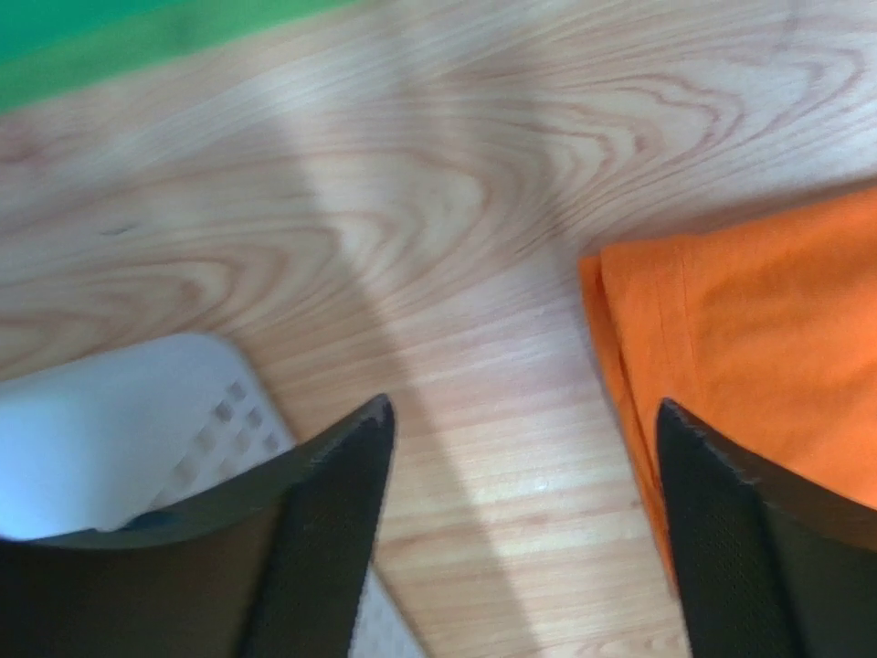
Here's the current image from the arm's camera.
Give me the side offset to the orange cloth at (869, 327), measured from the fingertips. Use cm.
right: 10.2 cm
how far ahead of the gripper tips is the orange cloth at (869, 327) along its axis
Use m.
0.034 m
